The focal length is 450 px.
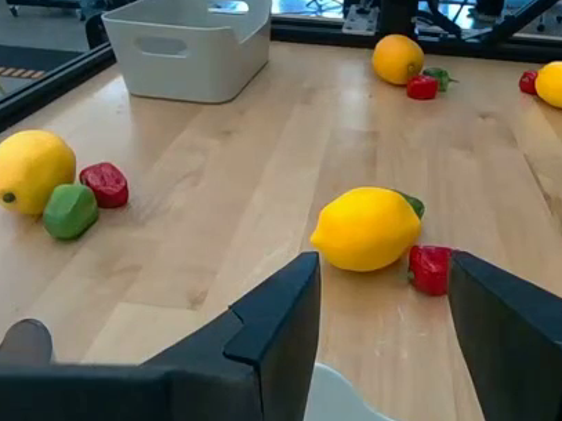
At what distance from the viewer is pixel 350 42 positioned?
0.673 metres

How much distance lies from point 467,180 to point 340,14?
1.649ft

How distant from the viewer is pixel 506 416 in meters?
0.073

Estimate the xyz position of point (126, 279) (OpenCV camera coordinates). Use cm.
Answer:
(-9.2, 4.2, 28.6)

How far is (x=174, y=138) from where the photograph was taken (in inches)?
17.18

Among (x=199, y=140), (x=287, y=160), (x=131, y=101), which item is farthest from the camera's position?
(x=131, y=101)

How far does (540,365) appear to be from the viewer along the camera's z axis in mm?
61

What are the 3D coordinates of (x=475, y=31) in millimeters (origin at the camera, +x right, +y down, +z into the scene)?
(303, -281, 656)

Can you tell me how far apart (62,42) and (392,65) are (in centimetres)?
382.9

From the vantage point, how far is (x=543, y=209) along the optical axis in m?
0.329

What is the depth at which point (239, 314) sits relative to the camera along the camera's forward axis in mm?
74

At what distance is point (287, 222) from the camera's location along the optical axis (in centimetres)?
32.7

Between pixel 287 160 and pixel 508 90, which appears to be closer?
pixel 287 160

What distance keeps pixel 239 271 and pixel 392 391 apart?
0.120 meters

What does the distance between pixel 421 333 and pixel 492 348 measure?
17.4 cm

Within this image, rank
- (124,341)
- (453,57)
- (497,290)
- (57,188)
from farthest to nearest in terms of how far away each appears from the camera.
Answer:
(453,57)
(57,188)
(124,341)
(497,290)

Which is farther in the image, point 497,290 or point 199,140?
point 199,140

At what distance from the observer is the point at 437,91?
0.510m

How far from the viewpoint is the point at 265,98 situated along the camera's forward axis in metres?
0.514

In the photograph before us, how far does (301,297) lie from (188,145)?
363 mm

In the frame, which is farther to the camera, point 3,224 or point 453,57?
point 453,57

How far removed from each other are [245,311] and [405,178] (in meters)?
0.318

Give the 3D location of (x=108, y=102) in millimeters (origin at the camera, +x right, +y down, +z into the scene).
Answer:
(-183, -116, 509)
